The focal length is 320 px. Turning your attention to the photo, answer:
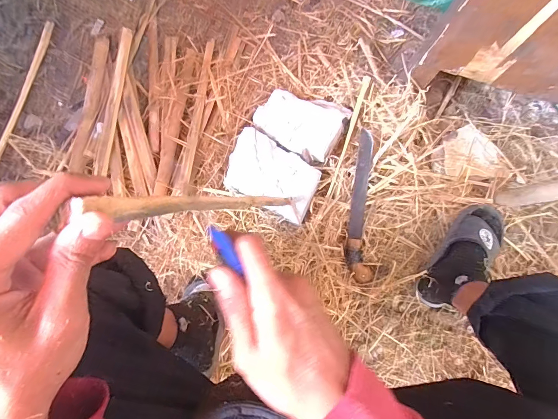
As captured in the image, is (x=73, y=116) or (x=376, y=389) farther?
(x=73, y=116)

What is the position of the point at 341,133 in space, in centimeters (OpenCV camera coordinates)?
(14.0, -17.0, 72.9)

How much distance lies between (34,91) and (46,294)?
0.895 metres

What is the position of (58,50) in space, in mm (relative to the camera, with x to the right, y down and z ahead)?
(-588, -424, 862)

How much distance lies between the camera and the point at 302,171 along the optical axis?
686 millimetres

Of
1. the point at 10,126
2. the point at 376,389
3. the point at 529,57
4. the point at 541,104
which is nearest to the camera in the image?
the point at 376,389

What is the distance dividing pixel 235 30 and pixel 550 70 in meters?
0.736

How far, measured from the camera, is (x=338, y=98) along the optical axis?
78.0 centimetres

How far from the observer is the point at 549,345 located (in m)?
0.430

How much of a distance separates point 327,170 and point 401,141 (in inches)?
7.51

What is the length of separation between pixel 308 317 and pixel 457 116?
0.795 metres

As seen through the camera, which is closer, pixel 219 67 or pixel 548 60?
pixel 548 60

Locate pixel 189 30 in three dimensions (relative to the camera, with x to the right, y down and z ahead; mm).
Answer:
(-245, -490, 887)

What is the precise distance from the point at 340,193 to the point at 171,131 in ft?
1.397

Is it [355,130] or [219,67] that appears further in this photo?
[219,67]

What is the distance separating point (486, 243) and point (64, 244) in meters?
0.725

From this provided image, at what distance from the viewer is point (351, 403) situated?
19.8 cm

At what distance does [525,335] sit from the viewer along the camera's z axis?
1.479 ft

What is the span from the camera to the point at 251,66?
84.3cm

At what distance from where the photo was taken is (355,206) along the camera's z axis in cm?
70.8

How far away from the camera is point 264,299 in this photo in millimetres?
211

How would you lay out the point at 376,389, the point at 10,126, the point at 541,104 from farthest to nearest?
the point at 541,104
the point at 10,126
the point at 376,389

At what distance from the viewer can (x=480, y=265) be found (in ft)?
2.098
